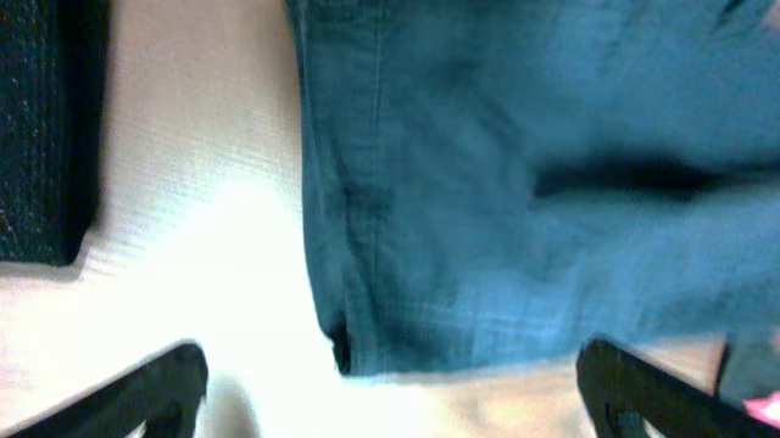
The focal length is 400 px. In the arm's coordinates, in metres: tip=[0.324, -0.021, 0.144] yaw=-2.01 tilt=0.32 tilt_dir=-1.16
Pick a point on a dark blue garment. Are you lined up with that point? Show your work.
Dark blue garment: at (542, 134)
Where the gripper would land: (337, 224)
Error right in the picture ≈ 0.132 m
Error up in the picture ≈ 0.053 m
Picture right, in the arm's axes = (cos(yaw), sin(yaw)) = (cos(-2.01), sin(-2.01)) = (-0.425, -0.905)
Picture up, in the arm's axes = (-sin(yaw), cos(yaw)) = (0.905, -0.425)
Move = error right × picture right + error up × picture up = 0.132 × (-0.425, -0.905) + 0.053 × (0.905, -0.425) = (-0.008, -0.142) m
Target = tip + move = (0.324, -0.021) + (-0.008, -0.142) = (0.316, -0.163) m
Length of the move = √((-0.008)² + (-0.142)²) = 0.142 m
Lined up (within 0.02 m)? 0.142 ≥ 0.02, so no
